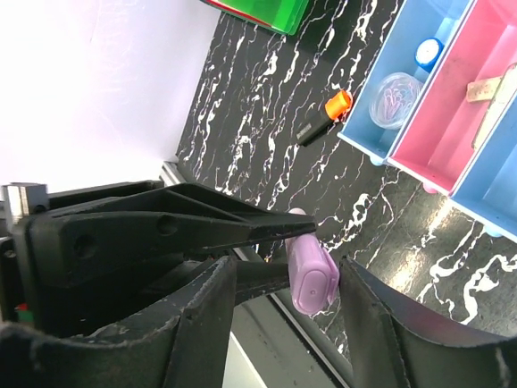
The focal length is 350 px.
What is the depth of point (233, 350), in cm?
65.9
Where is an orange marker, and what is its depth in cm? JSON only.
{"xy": [340, 103], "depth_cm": 47.8}
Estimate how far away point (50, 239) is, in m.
0.110
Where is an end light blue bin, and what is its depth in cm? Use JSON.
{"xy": [421, 20], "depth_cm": 37.4}
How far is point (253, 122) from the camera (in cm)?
64.3
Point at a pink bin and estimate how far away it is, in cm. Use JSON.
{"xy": [503, 33], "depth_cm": 34.6}
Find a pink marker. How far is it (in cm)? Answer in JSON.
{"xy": [314, 273], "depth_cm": 13.8}
